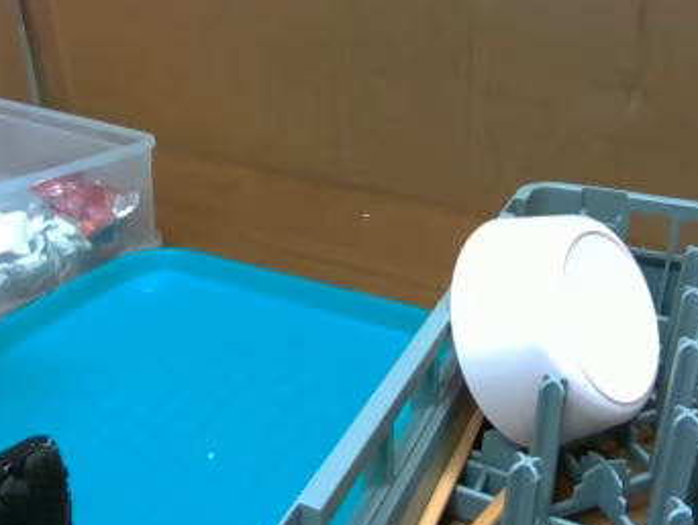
> Lateral offset direction of the teal tray @ <196, 364> relative to the TCP: left or right?
Hmm, left.
> Along the approach vector, what's the offset from the TCP to the teal tray @ <196, 364>?
288 mm.
